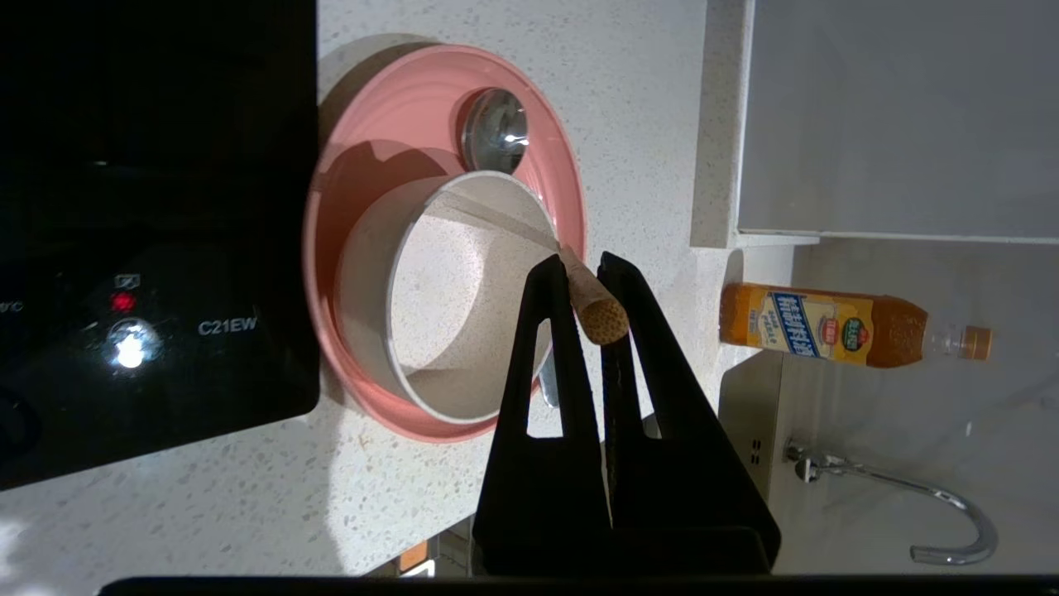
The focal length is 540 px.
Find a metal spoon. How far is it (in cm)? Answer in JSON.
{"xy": [494, 131], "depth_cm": 28.5}
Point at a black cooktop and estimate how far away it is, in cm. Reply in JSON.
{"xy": [149, 207], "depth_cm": 18.3}
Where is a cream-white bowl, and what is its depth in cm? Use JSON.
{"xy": [447, 290], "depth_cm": 29.3}
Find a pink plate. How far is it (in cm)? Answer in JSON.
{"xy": [390, 124], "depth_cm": 25.3}
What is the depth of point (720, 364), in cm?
67.4
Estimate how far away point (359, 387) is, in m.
0.233
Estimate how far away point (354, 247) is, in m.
0.229
